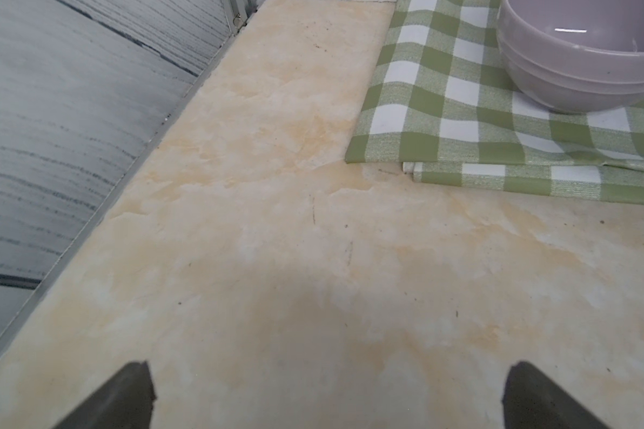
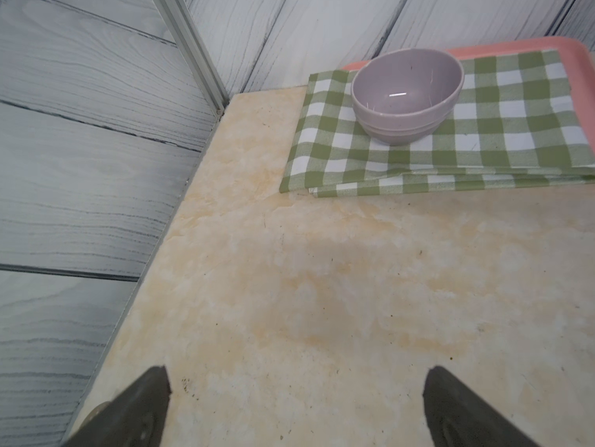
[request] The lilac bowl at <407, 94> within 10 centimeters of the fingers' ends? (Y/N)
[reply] N
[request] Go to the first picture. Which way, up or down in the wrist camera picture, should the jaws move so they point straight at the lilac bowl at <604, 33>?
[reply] up
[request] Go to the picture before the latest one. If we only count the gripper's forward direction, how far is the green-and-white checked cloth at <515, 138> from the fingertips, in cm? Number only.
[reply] 14.3
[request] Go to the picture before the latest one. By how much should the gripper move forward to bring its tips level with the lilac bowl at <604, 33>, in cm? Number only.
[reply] 20.4
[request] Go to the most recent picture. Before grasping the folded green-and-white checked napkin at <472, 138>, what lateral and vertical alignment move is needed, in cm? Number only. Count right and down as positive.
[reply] 20.0, -3.5
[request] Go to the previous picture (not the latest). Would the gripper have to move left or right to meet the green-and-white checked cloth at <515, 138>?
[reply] right
